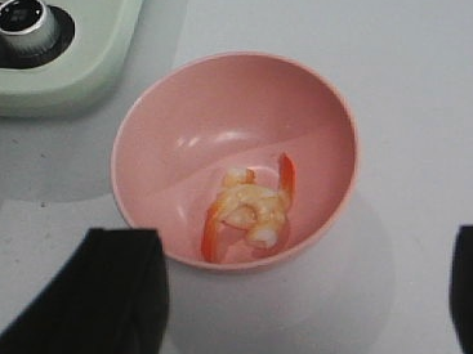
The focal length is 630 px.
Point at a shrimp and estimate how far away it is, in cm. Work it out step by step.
Location: (251, 207)
Edge pixels: (218, 194), (283, 225)
Apparent size = √((283 − 218)² + (225 − 194)²) = 72 px
True size ≈ 4.3 cm
Depth = focal length × true size / apparent size = 630 × 4.3 / 72 = 37.6 cm
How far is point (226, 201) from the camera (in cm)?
36.9
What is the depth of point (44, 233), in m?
0.385
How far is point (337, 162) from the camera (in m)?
0.362
